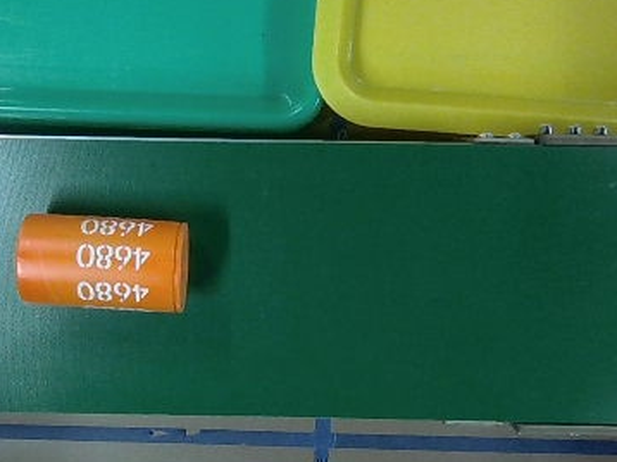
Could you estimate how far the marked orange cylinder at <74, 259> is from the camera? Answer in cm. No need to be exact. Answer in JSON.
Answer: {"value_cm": 39}
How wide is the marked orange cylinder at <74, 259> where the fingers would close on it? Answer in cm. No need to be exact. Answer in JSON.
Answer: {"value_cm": 4}
